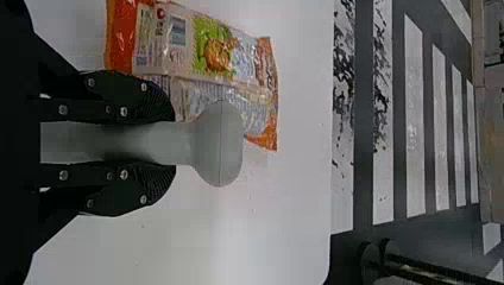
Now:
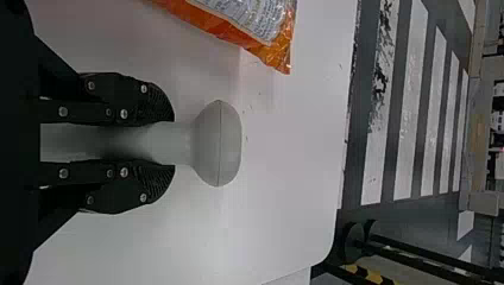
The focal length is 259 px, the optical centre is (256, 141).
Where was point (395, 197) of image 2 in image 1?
[408, 214]
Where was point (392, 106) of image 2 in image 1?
[396, 124]
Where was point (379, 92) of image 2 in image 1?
[381, 112]
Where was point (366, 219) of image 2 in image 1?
[380, 238]
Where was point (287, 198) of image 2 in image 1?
[284, 237]
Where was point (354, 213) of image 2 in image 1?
[367, 233]
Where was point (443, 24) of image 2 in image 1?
[439, 40]
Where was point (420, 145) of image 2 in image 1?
[429, 159]
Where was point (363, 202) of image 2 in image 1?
[375, 221]
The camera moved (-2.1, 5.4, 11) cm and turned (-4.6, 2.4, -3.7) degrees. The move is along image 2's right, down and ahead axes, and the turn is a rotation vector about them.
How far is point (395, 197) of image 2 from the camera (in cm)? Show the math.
In image 1: (408, 214)
Lens distortion: small
Corrected for the turn = (408, 214) rotated by (4.6, -2.4, 3.7) degrees = (387, 199)
Disparity in x = 387 - 395 = -8 px, too small to triangulate
Depth ≈ 267.9 cm
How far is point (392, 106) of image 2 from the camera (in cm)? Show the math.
In image 1: (396, 124)
Lens distortion: small
Corrected for the turn = (396, 124) rotated by (4.6, -2.4, 3.7) degrees = (385, 112)
Disparity in x = 385 - 392 = -7 px, too small to triangulate
Depth ≈ 249.9 cm
